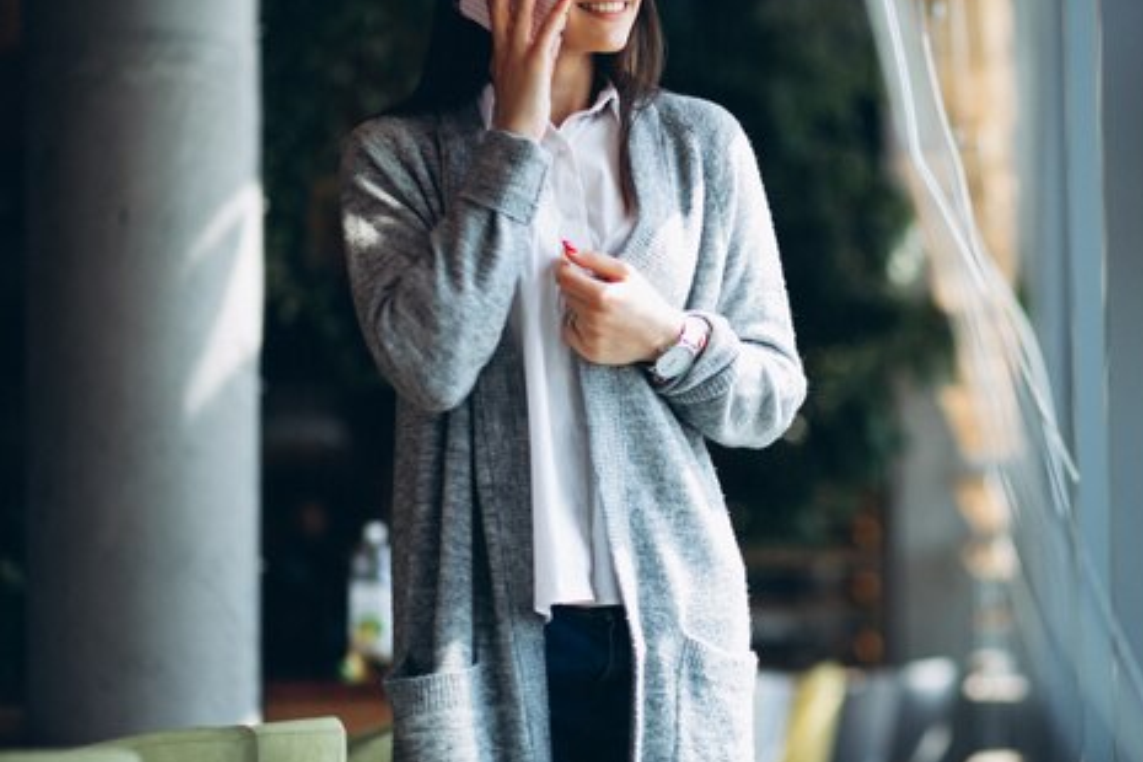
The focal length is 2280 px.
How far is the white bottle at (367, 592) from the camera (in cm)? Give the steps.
Opposite edges: (370, 520), (370, 665)
Physical span ≈ 30.3 cm
Span in pixels = 665 - 520 = 145 px
Depth = focal length × physical span / span in pixels = 2280 × 30.3 / 145 = 476.4 cm
